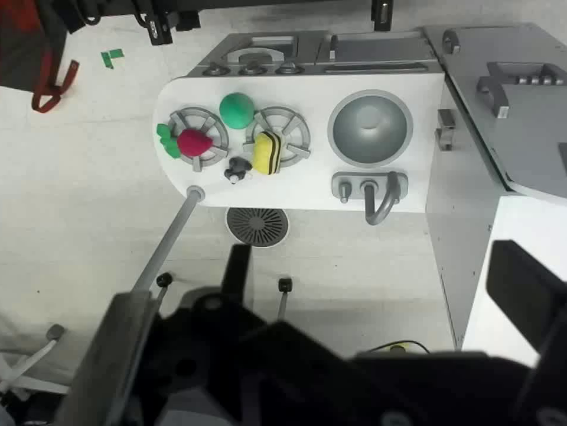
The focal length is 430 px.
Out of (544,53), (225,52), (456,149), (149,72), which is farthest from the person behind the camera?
(149,72)

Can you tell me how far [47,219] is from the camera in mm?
1770

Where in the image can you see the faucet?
(370, 207)

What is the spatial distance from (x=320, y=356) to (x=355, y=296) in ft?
5.42

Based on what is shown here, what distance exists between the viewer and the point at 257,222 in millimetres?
1524

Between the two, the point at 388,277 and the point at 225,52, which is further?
the point at 388,277

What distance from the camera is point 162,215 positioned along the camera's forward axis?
1658mm

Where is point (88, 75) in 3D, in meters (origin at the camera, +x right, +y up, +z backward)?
(-0.611, 0.431, -1.381)

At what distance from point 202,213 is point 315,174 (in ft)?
2.52

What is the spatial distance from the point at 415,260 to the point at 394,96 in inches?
34.45

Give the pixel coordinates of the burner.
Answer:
(292, 125)

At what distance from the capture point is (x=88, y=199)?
1.68 meters

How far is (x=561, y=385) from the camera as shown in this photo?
0.246ft

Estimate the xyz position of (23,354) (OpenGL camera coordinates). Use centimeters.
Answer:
(-138.9, -75.7, -236.0)

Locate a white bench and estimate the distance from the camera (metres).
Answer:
[316,178], 0.928 metres

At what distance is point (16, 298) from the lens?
6.847ft

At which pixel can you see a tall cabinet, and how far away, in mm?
[537,136], 524 mm

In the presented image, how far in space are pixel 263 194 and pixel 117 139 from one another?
76.7cm

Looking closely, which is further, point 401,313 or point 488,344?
point 401,313

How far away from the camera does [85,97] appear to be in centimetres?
142.6

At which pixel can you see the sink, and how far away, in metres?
[384,139], 0.848 metres

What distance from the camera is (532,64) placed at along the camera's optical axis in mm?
711
